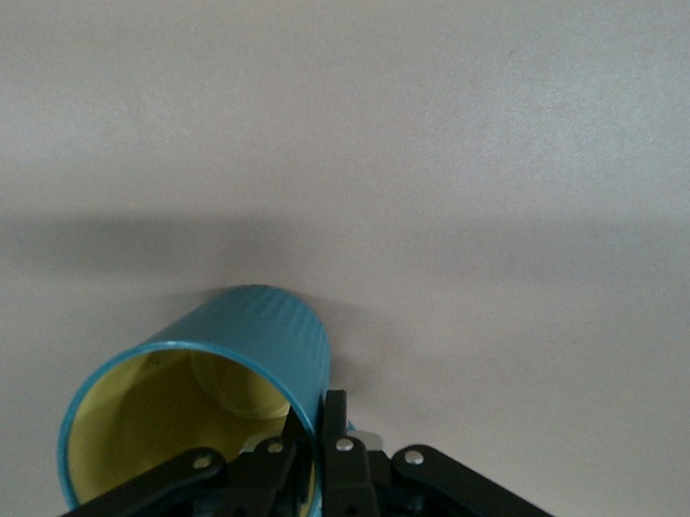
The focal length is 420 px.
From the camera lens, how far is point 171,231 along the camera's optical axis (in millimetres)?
198

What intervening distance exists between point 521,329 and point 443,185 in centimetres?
8.2

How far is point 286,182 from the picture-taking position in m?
0.192

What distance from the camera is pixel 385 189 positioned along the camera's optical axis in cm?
19.6

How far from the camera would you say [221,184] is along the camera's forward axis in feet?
0.634

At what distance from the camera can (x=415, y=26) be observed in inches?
7.17

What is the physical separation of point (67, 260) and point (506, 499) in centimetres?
21.1

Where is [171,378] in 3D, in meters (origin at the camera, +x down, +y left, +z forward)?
(0.053, 0.079, 0.186)

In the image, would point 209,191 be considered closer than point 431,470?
No

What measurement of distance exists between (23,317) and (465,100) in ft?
0.787

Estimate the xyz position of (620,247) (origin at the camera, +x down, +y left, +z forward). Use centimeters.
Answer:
(-0.6, -13.1, 19.9)

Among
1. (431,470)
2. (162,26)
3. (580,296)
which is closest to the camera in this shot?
(431,470)

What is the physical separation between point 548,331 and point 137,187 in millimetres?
211

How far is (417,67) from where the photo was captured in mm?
185

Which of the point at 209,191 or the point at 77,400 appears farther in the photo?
the point at 209,191

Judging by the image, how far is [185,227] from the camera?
197mm

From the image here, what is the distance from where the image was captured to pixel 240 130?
189 millimetres

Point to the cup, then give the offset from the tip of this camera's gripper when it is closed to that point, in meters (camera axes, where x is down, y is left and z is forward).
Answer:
(248,345), offset (-0.033, 0.020, -0.035)
